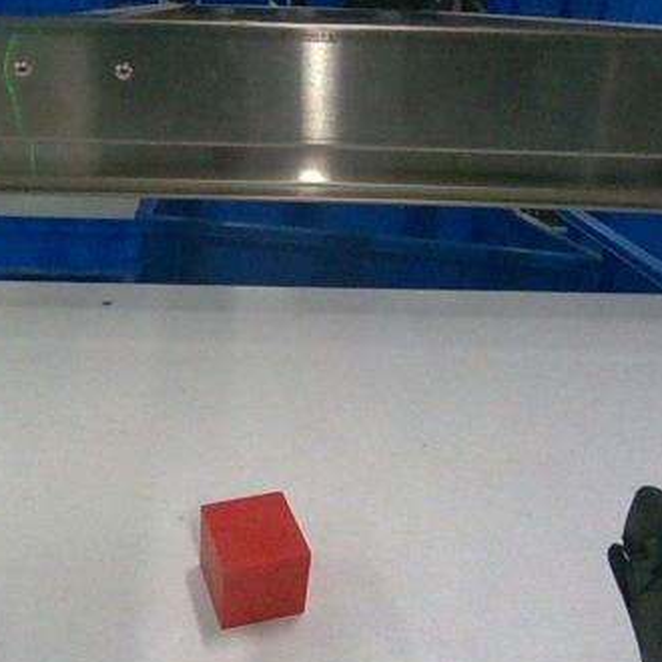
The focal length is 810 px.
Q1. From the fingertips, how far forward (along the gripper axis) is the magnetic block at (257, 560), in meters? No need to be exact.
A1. 0.14

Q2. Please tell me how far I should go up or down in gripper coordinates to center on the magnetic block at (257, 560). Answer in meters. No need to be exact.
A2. down by 0.16

